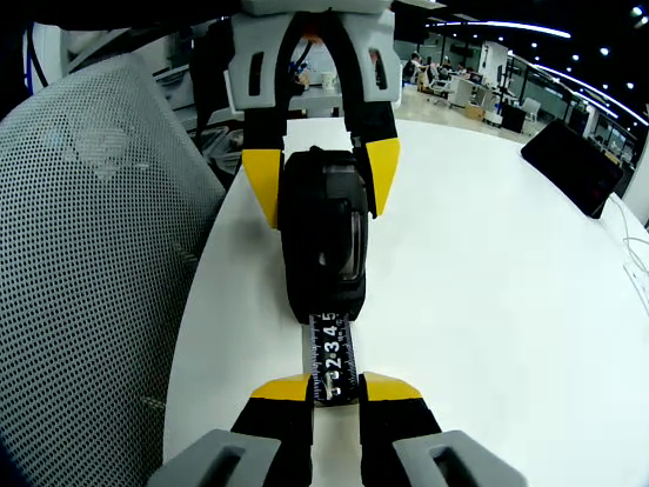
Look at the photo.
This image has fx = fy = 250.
**Question:** what is distance of pixel <493, 128> to the camera
Answer in mm.
**Answer:** 3159 millimeters

**Question:** Between pixel <516, 366> and pixel <140, 168>, what's the distance (mm)?
**Answer:** 318 millimeters

**Question:** dist pixel <180, 335> to pixel <275, 95> (mm)?
**Answer:** 157 millimeters

**Question:** Pixel <176, 125> farther than pixel <180, 335> by (mm)?
**Answer:** 66 millimeters

**Question:** Please tell me the depth of pixel <275, 95> as seen from the camera. Answer in mm.
**Answer:** 113 millimeters

**Question:** Quick one: depth of pixel <539, 205> (mm)?
**Answer:** 259 millimeters

**Question:** How far apart, point to point, are pixel <176, 125> and pixel <493, 128> (mm)?
**Answer:** 4554 millimeters

